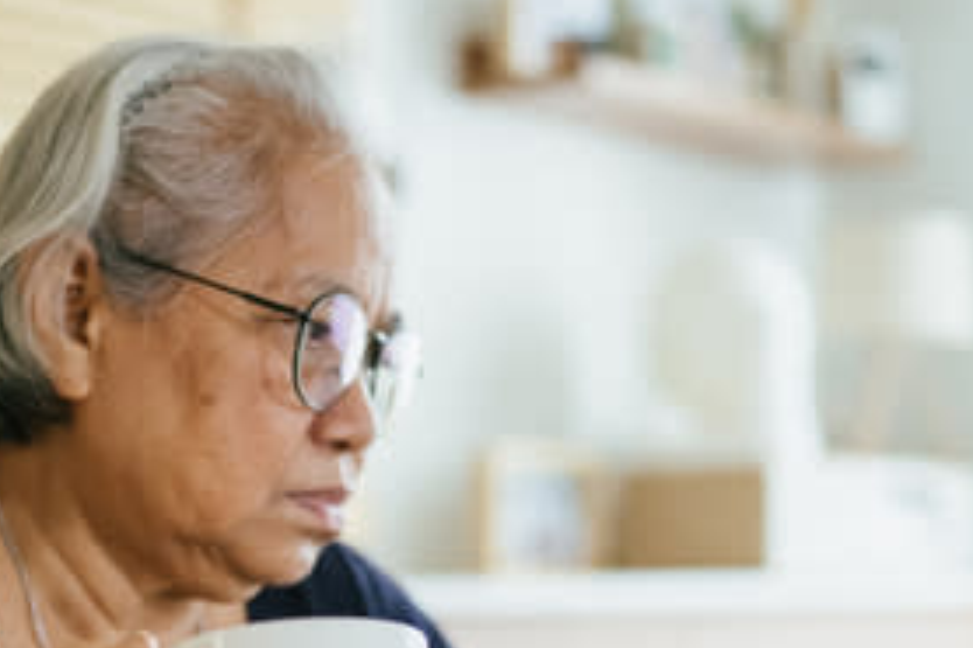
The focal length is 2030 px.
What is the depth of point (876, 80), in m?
3.938
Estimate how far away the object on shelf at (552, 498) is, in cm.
326.8
